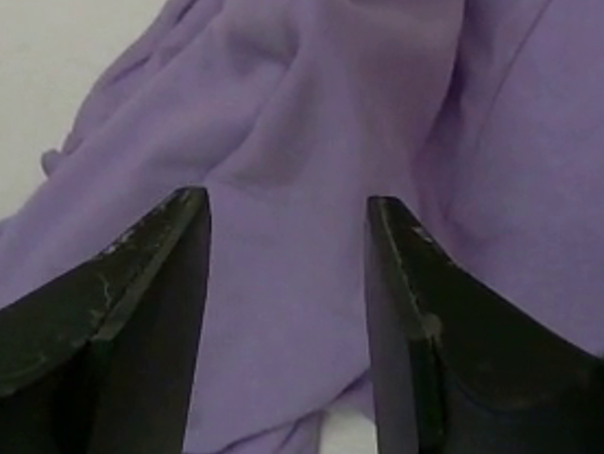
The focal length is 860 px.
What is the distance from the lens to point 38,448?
6.2 centimetres

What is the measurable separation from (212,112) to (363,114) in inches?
2.30

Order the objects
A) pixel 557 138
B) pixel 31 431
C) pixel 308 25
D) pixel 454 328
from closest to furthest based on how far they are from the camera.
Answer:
pixel 31 431
pixel 454 328
pixel 308 25
pixel 557 138

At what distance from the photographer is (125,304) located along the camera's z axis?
0.321ft

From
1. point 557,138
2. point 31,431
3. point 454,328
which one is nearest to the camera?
point 31,431

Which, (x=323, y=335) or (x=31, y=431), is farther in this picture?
(x=323, y=335)

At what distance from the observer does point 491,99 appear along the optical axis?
0.334m

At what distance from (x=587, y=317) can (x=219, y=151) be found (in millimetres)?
148

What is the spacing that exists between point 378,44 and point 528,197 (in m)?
0.088

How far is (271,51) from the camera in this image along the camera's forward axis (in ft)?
0.956

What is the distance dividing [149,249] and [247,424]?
0.253 m

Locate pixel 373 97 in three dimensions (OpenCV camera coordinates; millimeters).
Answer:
(25, -45, 292)

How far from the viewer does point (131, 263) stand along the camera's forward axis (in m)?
0.113

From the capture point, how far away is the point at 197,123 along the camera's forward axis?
315 mm

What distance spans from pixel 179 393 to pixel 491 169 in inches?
9.22

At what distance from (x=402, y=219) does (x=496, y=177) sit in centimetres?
20.7

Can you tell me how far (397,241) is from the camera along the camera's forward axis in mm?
121

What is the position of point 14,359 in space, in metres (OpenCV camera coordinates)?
(-0.027, 0.012, 0.082)

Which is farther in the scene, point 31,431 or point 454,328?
point 454,328

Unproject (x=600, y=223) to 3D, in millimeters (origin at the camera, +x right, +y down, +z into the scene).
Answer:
(111, -2, 315)

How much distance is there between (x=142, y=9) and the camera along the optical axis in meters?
0.399

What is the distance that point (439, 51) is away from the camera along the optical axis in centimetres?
30.2
